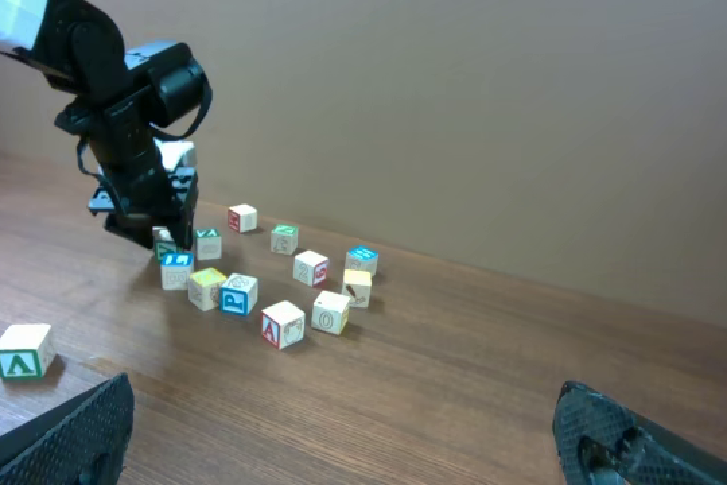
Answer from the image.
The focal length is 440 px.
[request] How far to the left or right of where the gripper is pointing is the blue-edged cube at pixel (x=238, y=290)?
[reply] 0.107 m left, roughly.
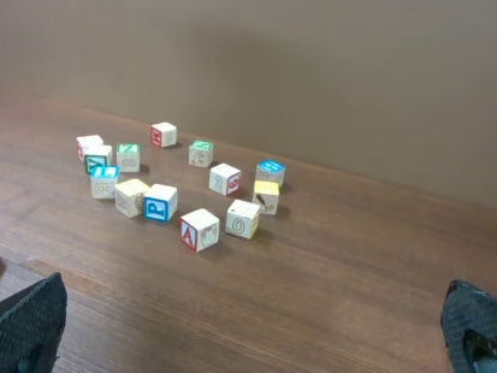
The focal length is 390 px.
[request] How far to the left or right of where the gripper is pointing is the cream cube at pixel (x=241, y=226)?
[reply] 0.017 m left, roughly.
